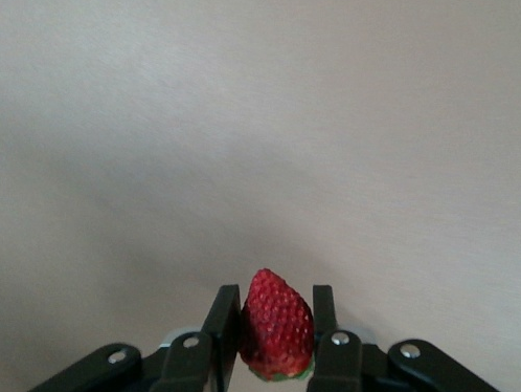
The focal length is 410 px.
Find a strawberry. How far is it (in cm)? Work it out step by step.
Pixel: (277, 323)
Edges: (274, 380), (280, 277)
Size in pixels = √((280 − 274)² + (380 − 277)²) = 103 px
True size ≈ 3.5 cm
Depth = focal length × true size ÷ size in pixels = 410 × 3.5 ÷ 103 = 13.9 cm
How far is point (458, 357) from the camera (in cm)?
20.3
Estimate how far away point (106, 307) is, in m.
0.227
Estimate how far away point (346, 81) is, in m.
0.232
